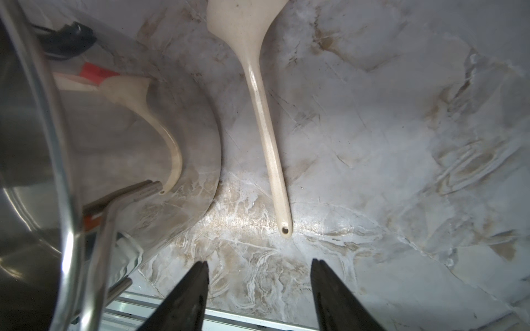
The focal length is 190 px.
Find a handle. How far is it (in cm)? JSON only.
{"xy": [251, 66], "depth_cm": 18.1}
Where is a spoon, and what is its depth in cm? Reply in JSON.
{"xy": [238, 19], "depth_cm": 15.9}
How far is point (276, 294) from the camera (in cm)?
25.5
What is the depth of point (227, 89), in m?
0.23
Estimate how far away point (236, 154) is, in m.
0.24
